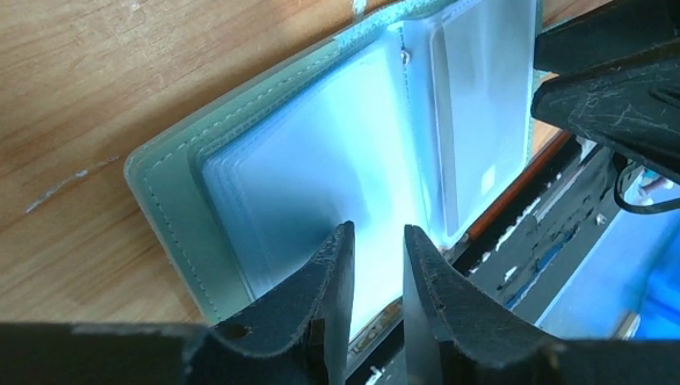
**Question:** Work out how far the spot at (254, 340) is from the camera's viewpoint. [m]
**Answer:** I'd estimate 0.072 m.

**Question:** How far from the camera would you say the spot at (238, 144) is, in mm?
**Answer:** The depth is 118 mm.

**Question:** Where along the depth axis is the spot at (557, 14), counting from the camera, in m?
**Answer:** The camera is 0.202 m from the spot at (557, 14).

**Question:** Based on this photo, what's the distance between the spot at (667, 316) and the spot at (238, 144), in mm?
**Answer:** Straight line: 696 mm.

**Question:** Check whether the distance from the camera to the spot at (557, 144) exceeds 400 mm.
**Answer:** no

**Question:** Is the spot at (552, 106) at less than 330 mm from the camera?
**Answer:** yes

